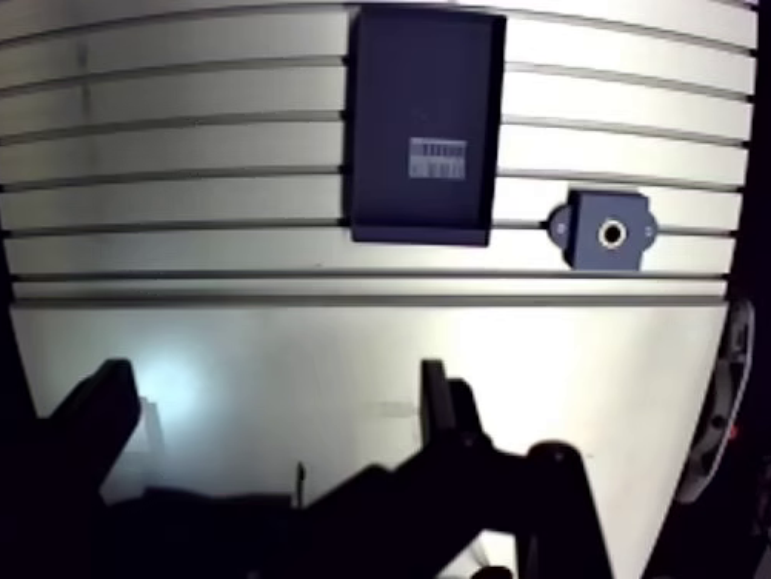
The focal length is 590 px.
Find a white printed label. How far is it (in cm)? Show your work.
Pixel: (434, 156)
Edge pixels: (410, 157), (465, 160)
Apparent span = sqrt((465 - 410)^2 + (160 - 157)^2) = 55 px
Real span ≈ 5.0 cm
Distance = focal length * real span / apparent span = 590 * 5.0 / 55 = 53.6 cm
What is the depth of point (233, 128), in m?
0.508
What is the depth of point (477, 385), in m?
0.608
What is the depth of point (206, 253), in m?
0.552
